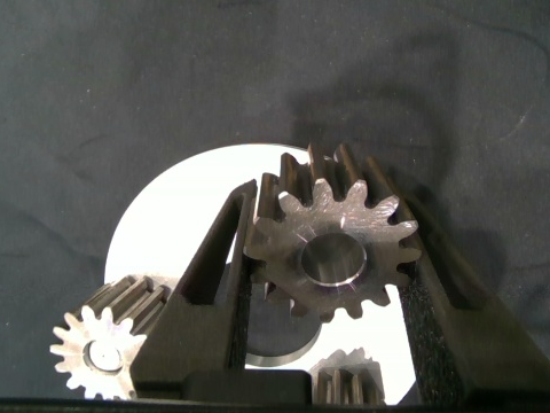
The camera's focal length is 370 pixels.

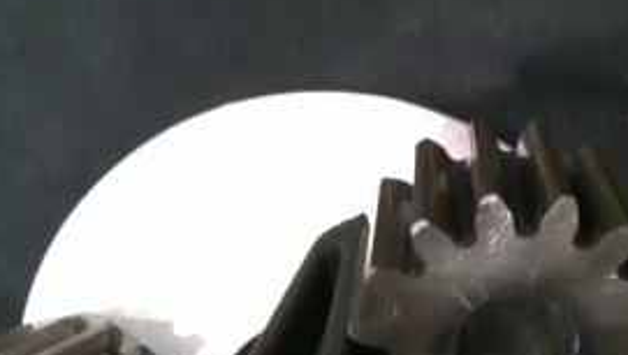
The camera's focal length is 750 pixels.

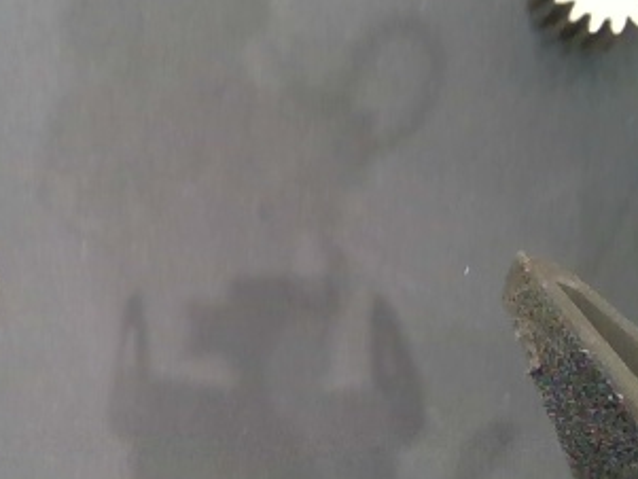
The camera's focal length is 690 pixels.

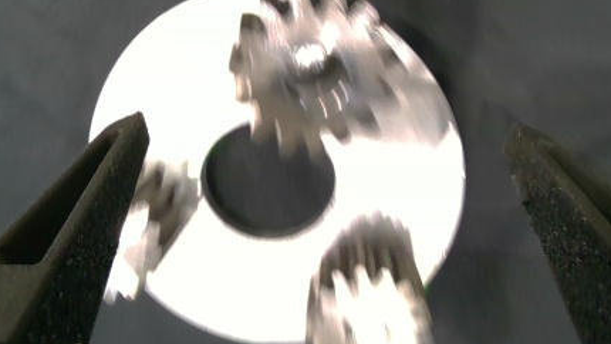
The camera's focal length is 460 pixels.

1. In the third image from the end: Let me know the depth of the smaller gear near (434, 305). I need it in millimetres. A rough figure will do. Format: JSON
{"estimate_mm": 90}
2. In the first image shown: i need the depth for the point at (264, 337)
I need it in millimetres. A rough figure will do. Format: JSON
{"estimate_mm": 162}
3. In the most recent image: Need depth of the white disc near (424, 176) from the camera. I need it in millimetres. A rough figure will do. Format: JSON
{"estimate_mm": 167}
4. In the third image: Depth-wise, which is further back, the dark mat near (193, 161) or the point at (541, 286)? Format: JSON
{"estimate": "dark mat near (193, 161)"}
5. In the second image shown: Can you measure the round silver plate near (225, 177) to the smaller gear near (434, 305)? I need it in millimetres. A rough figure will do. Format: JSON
{"estimate_mm": 72}
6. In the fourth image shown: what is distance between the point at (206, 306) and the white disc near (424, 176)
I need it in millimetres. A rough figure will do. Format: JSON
{"estimate_mm": 102}
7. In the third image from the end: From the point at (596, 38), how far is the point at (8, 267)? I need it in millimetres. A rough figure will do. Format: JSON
{"estimate_mm": 132}
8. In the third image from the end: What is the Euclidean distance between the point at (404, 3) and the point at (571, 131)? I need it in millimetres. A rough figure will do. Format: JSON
{"estimate_mm": 40}
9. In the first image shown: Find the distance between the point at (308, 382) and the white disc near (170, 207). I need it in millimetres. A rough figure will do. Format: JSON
{"estimate_mm": 102}
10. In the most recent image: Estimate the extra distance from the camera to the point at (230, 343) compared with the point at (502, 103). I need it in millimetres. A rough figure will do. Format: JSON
{"estimate_mm": 44}
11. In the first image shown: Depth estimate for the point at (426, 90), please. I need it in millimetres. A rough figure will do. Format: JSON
{"estimate_mm": 128}
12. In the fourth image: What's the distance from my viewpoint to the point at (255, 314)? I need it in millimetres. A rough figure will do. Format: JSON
{"estimate_mm": 192}
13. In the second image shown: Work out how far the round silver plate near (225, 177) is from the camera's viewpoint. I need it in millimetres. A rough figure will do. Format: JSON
{"estimate_mm": 153}
